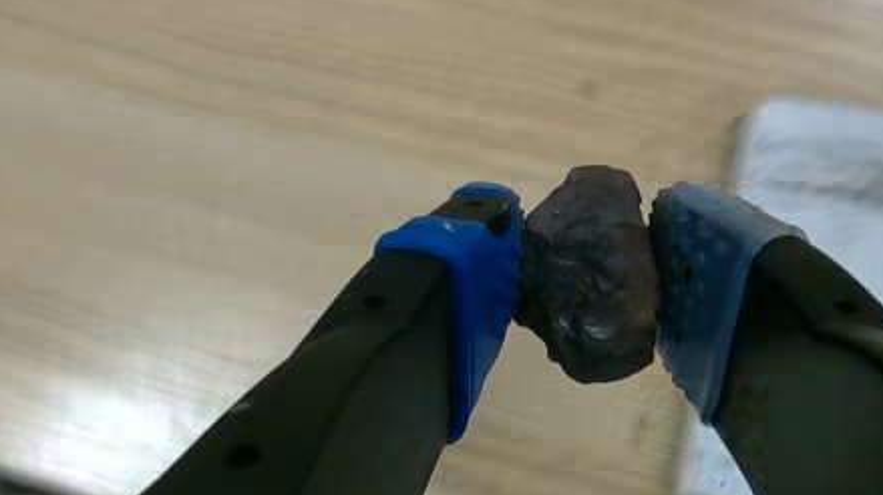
Please tell me how long the dark lumpy mineral is. Use centimeters. Digits only. -> 3.6
Any idea how wide the dark lumpy mineral is, in centimeters? Digits only. -> 2.2
What's the camera depth reading for the dark lumpy mineral, in centimeters? Digits only. -> 12.7
